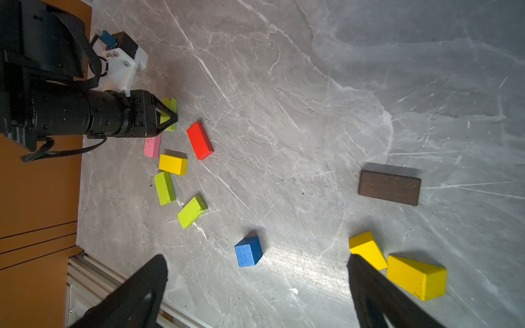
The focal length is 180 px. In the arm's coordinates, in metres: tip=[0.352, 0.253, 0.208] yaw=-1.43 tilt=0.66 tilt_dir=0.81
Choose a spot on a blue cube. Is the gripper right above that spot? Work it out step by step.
Blue cube: pixel (248, 249)
Where the gripper would land: (311, 199)
Gap right in the picture ≈ -0.088 m
Gap up in the picture ≈ -0.072 m
Picture right, in the arm's axes = (cos(yaw), sin(yaw)) = (cos(-1.43), sin(-1.43)) = (0.140, -0.990)
Picture up, in the arm's axes = (-sin(yaw), cos(yaw)) = (0.990, 0.140)
Move = gap right · picture right + gap up · picture up = -0.088 · (0.140, -0.990) + (-0.072) · (0.990, 0.140) = (-0.084, 0.077) m
New position = tip + move = (0.352, 0.253) + (-0.084, 0.077) = (0.268, 0.330) m
Distance to move = √((-0.084)² + 0.077²) = 0.114 m
Lined up (within 0.02 m)? 0.114 ≥ 0.02, so no
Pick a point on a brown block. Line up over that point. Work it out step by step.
Brown block: pixel (389, 187)
Where the gripper would land: (311, 199)
Gap right in the picture ≈ 0.092 m
Gap up in the picture ≈ 0.022 m
Picture right, in the arm's axes = (cos(yaw), sin(yaw)) = (cos(-1.43), sin(-1.43)) = (0.140, -0.990)
Picture up, in the arm's axes = (-sin(yaw), cos(yaw)) = (0.990, 0.140)
Move = gap right · picture right + gap up · picture up = 0.092 · (0.140, -0.990) + 0.022 · (0.990, 0.140) = (0.035, -0.088) m
New position = tip + move = (0.352, 0.253) + (0.035, -0.088) = (0.387, 0.165) m
Distance to move = √(0.035² + (-0.088)²) = 0.095 m
Already lined up (within 0.02 m)? 0.095 ≥ 0.02, so no
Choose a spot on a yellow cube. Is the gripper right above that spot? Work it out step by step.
Yellow cube: pixel (422, 278)
Where the gripper would land: (311, 199)
Gap right in the picture ≈ 0.117 m
Gap up in the picture ≈ -0.066 m
Picture right, in the arm's axes = (cos(yaw), sin(yaw)) = (cos(-1.43), sin(-1.43)) = (0.140, -0.990)
Picture up, in the arm's axes = (-sin(yaw), cos(yaw)) = (0.990, 0.140)
Move = gap right · picture right + gap up · picture up = 0.117 · (0.140, -0.990) + (-0.066) · (0.990, 0.140) = (-0.049, -0.125) m
New position = tip + move = (0.352, 0.253) + (-0.049, -0.125) = (0.303, 0.128) m
Distance to move = √((-0.049)² + (-0.125)²) = 0.134 m
Lined up (within 0.02 m)? 0.134 ≥ 0.02, so no
